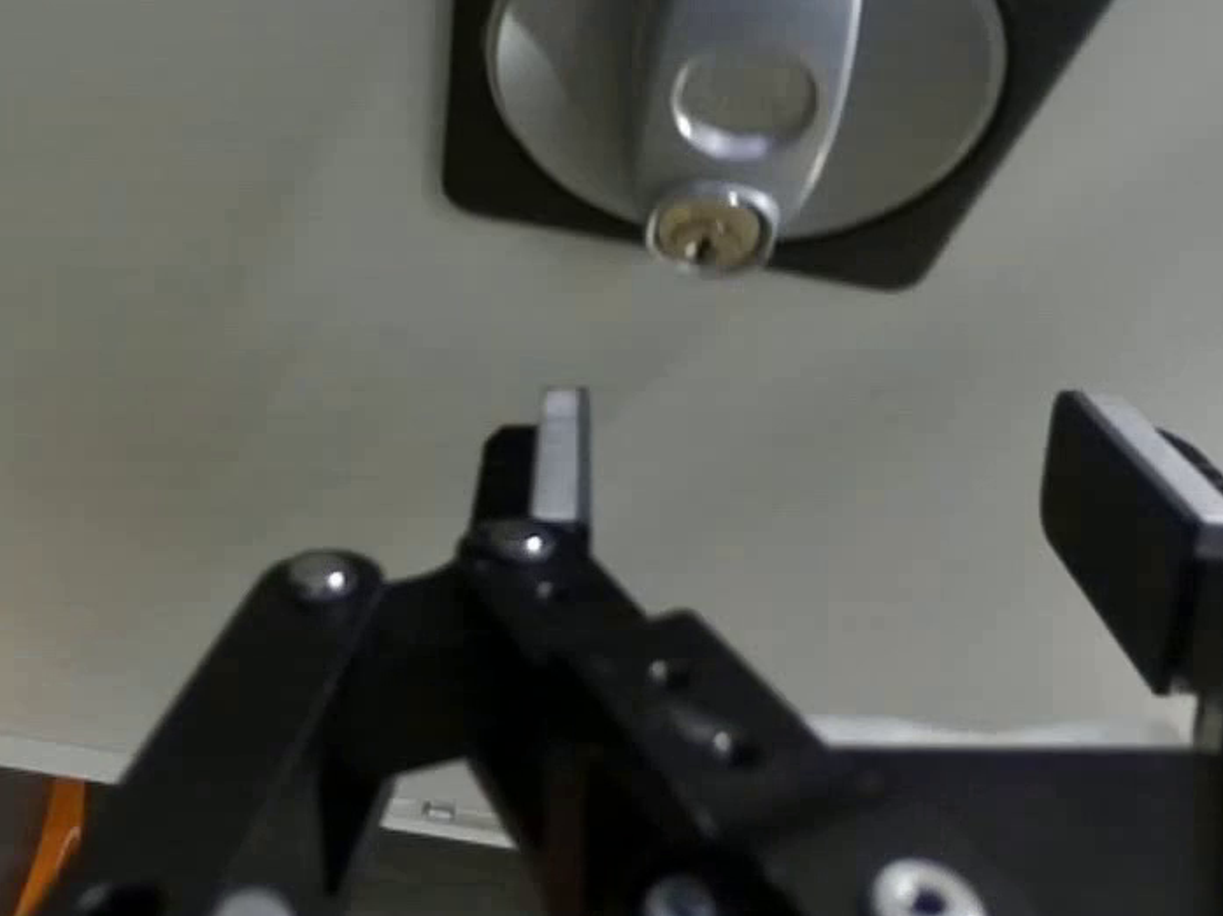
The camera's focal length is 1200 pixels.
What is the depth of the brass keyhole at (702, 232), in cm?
20.0
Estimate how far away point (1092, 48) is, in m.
0.193
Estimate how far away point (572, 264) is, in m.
0.244
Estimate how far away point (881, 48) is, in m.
0.190
